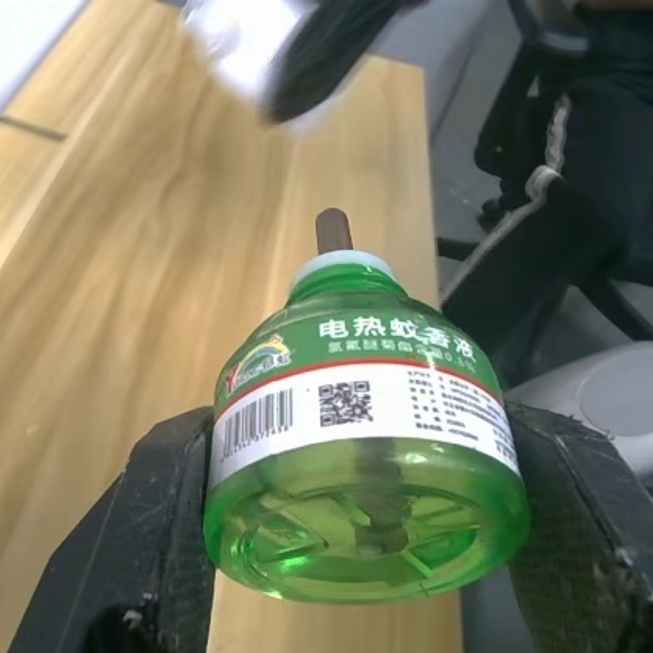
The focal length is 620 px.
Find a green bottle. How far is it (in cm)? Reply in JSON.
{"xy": [364, 455], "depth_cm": 6.7}
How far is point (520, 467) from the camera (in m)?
0.080
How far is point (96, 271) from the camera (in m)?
0.313
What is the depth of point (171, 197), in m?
0.357
